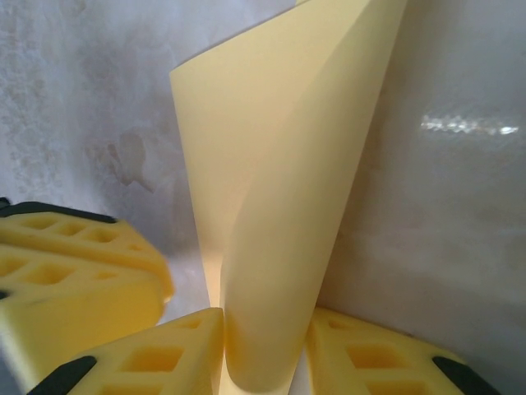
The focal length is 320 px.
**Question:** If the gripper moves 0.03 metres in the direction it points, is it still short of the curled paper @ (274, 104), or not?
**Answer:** No.

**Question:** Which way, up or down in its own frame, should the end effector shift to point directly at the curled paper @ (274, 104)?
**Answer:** Up.

